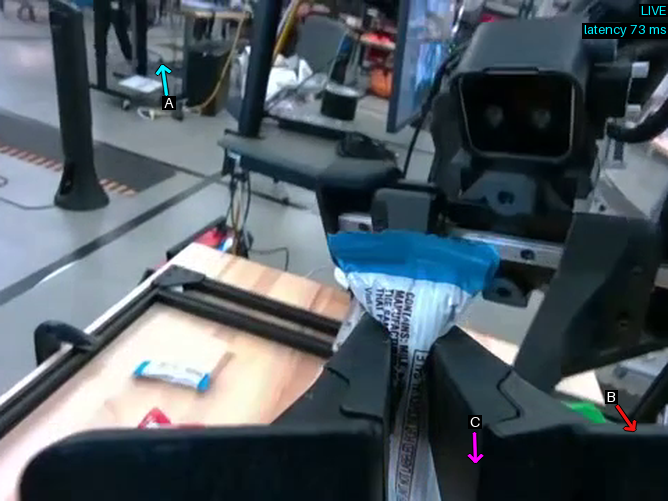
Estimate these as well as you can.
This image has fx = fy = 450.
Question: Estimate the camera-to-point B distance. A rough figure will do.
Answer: 0.04 m

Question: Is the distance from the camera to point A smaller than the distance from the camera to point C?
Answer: No

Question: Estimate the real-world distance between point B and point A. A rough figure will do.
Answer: 5.36 m

